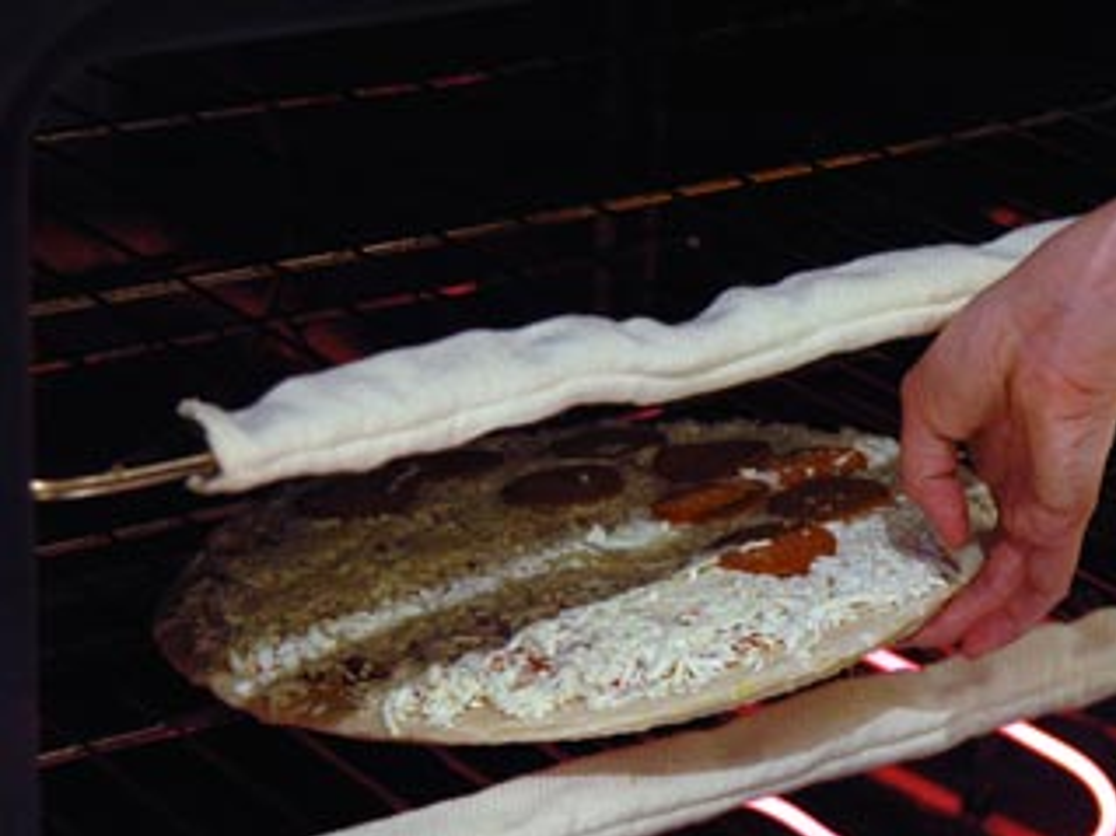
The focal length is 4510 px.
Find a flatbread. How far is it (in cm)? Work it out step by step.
Pixel: (561, 582)
Edges: (155, 631), (988, 526)
Size in the image = sqrt((988 - 155)^2 + (631 - 526)^2) = 840 px
Actual size ≈ 29.9 cm
Depth = focal length * actual size / size in the image = 4510 * 29.9 / 840 = 160.5 cm
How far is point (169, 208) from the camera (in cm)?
167.4
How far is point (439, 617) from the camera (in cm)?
159.7
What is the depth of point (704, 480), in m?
1.684
